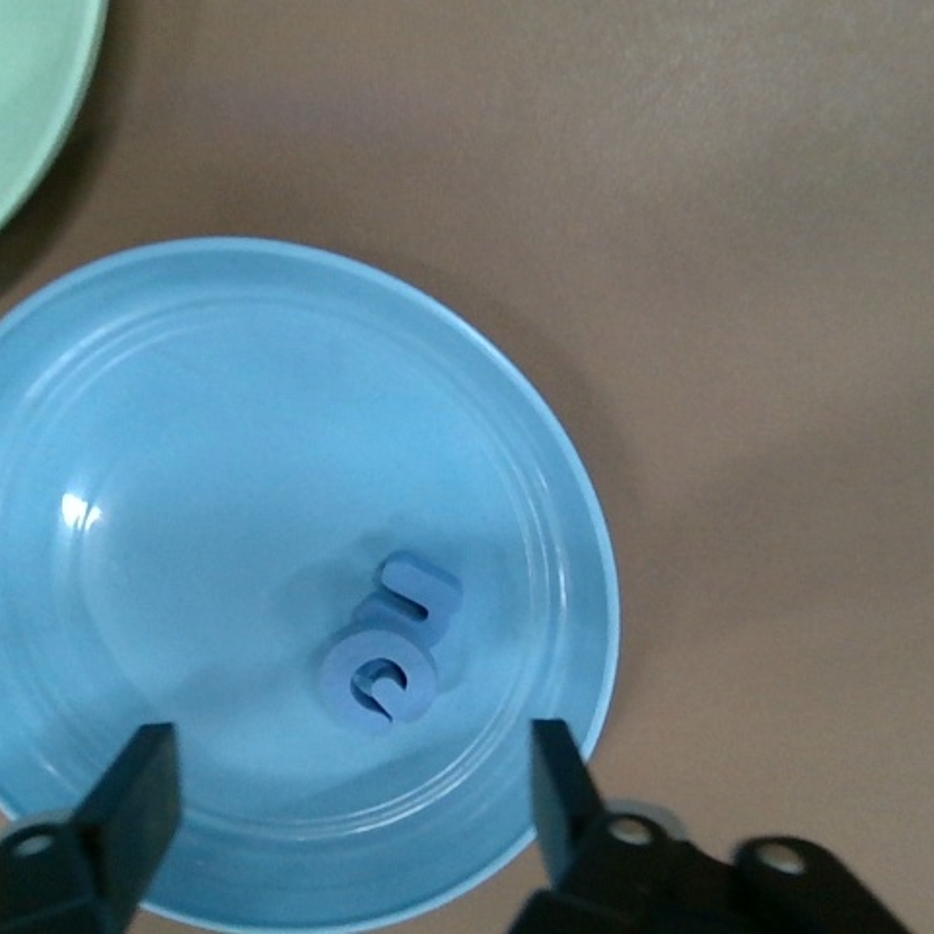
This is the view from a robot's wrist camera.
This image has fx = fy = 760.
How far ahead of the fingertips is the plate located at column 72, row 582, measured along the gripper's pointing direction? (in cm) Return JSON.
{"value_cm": 6.8}

